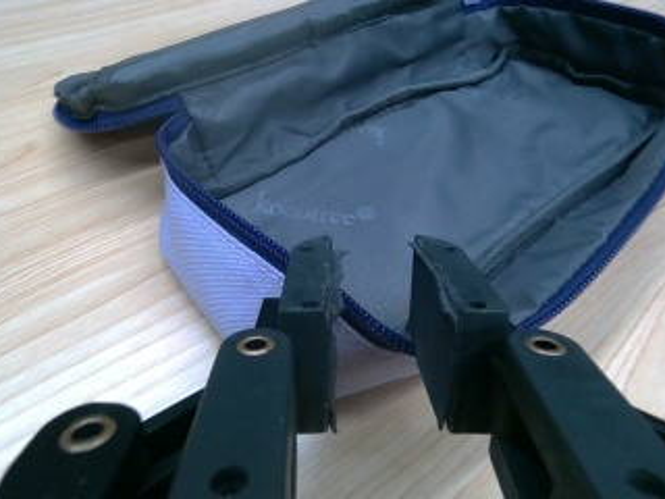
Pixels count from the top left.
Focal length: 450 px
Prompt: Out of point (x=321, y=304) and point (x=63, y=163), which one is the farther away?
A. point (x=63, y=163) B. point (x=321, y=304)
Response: A

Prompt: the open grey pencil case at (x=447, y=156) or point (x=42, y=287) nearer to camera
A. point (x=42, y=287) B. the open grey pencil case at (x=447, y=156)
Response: A

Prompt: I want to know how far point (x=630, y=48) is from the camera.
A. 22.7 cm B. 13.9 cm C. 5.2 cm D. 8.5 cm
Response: A

